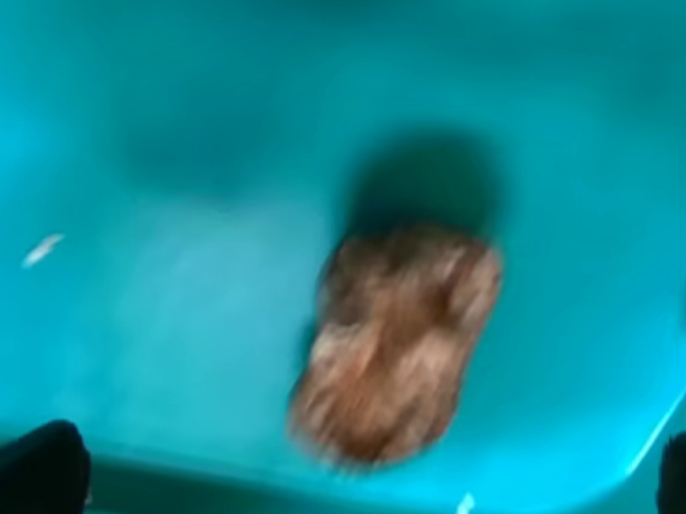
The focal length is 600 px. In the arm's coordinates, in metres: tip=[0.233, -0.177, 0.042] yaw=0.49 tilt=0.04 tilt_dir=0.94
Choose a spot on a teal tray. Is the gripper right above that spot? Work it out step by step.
Teal tray: at (174, 84)
Spot straight below the gripper: (366, 359)
Gap right in the image ≈ -0.037 m
Gap up in the image ≈ 0.049 m
Image right, in the arm's axes = (cos(yaw), sin(yaw)) = (cos(0.49), sin(0.49)) = (0.882, 0.471)
Image up, in the arm's axes = (-sin(yaw), cos(yaw)) = (-0.471, 0.882)
Move = gap right × image right + gap up × image up = -0.037 × (0.882, 0.471) + 0.049 × (-0.471, 0.882) = (-0.056, 0.026) m
Goal = tip + move = (0.233, -0.177) + (-0.056, 0.026) = (0.177, -0.151) m
Distance to move = √((-0.056)² + 0.026²) = 0.062 m
Lined up (within 0.02 m)? 0.062 ≥ 0.02, so no
